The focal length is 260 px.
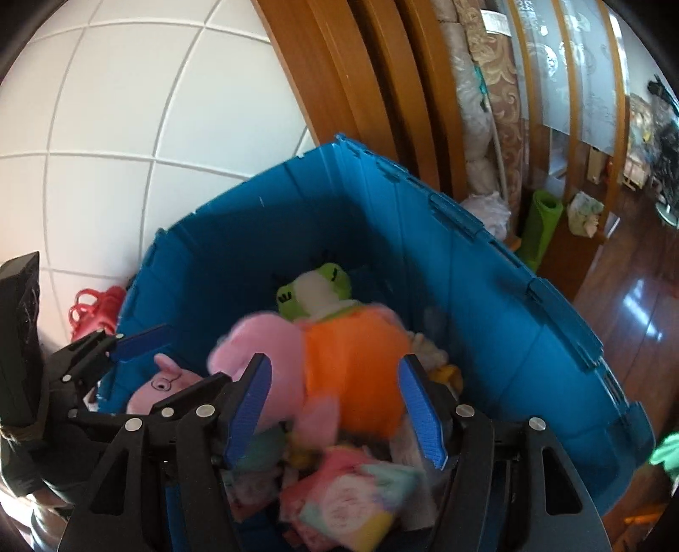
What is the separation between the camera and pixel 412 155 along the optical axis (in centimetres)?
70.6

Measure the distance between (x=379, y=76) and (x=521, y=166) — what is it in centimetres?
67.4

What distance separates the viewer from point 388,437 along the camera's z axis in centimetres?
21.8

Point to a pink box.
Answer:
[348, 505]

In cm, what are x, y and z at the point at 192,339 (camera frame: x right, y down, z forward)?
(-23.2, 8.1, 38.0)

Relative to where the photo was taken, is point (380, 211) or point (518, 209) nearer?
point (380, 211)

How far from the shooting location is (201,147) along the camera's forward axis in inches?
22.99

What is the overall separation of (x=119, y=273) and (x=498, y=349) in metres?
1.01

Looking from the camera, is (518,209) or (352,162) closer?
(352,162)

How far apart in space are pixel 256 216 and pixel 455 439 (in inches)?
19.10

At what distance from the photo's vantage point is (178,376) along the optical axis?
0.23 metres

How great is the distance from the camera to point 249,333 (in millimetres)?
239

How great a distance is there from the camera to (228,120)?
566mm

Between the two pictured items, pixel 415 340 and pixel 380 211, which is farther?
pixel 380 211

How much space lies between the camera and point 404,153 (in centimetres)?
71.0

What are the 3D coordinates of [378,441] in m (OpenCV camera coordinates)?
(0.043, 0.148, 0.221)

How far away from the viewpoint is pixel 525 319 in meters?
0.13

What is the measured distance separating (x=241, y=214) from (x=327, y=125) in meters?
0.35
